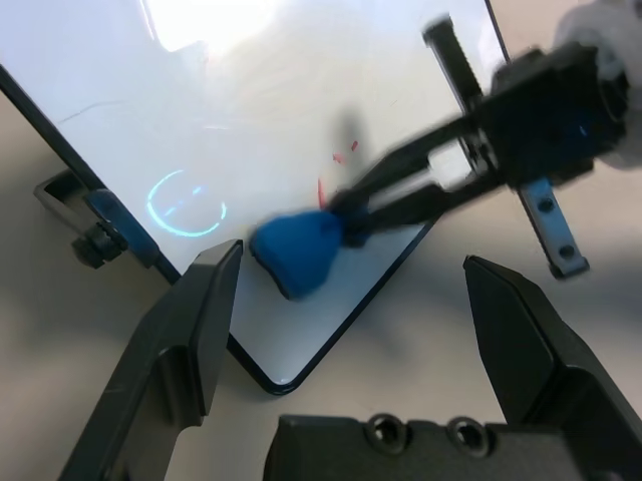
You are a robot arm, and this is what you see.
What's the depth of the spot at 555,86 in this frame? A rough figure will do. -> 6 in or so.
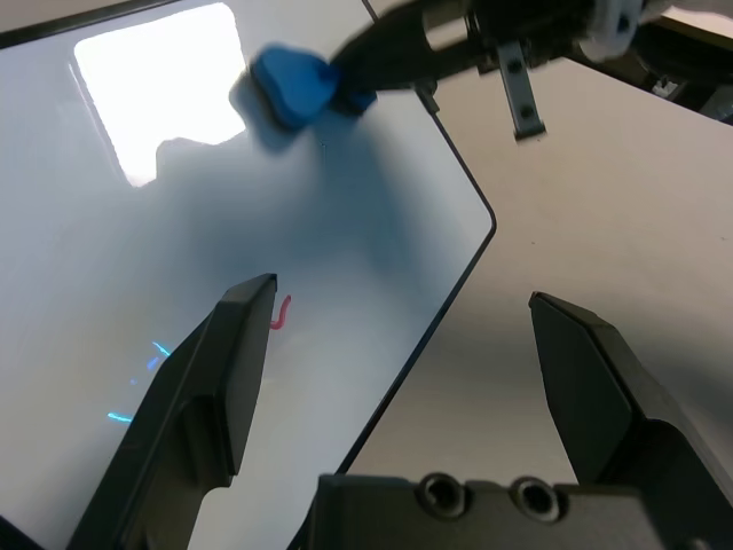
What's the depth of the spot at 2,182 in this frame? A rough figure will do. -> 6 in or so.
